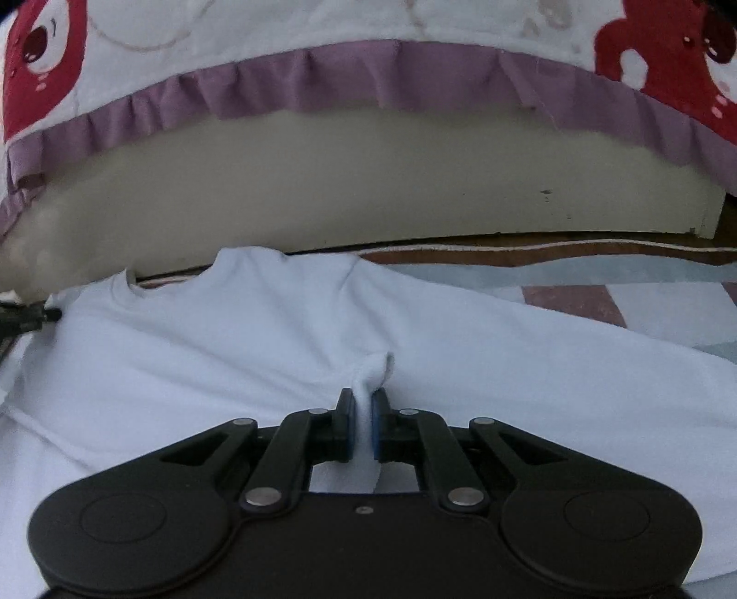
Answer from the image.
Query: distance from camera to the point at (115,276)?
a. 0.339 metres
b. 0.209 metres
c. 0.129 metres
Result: a
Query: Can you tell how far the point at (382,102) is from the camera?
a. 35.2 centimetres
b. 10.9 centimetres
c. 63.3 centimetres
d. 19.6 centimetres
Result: d
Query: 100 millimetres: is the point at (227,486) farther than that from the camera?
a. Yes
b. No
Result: b
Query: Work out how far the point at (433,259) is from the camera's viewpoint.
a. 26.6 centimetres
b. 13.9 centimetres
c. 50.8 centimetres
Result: a
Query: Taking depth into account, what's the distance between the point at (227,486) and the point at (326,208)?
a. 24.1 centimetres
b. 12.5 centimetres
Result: a
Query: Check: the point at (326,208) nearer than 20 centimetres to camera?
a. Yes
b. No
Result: b
